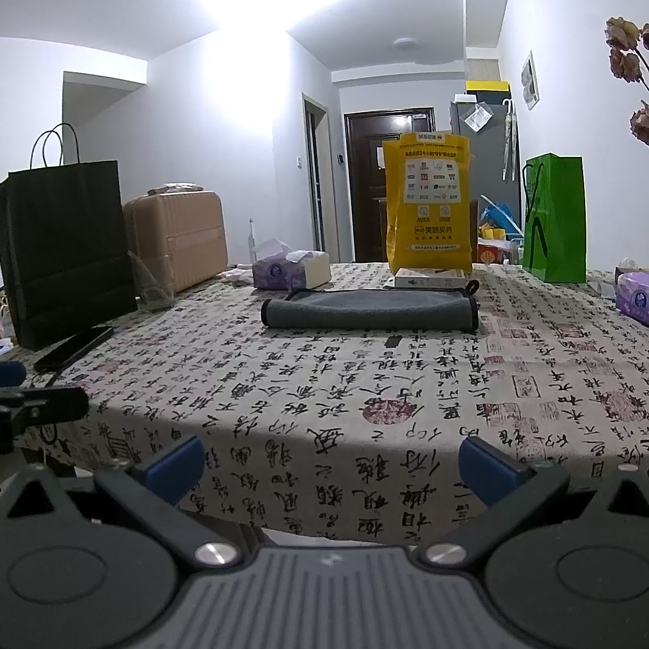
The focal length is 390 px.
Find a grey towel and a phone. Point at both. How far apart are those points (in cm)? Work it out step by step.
Grey towel: pixel (397, 310), depth ≈ 48.7 cm
Phone: pixel (64, 355), depth ≈ 47.5 cm
Offset across the image ≈ 47.9 cm
Depth offset = 48.7 − 47.5 = 1.2 cm
Distance = √(offset across the image² + depth offset²) = √(47.9² + 1.2²) = 47.9 cm
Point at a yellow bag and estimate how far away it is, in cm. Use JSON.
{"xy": [426, 167], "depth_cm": 70.2}
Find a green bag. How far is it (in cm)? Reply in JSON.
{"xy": [556, 205], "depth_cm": 64.6}
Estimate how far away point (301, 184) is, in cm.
348.3
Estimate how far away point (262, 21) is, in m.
2.460
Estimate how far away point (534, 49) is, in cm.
158.3
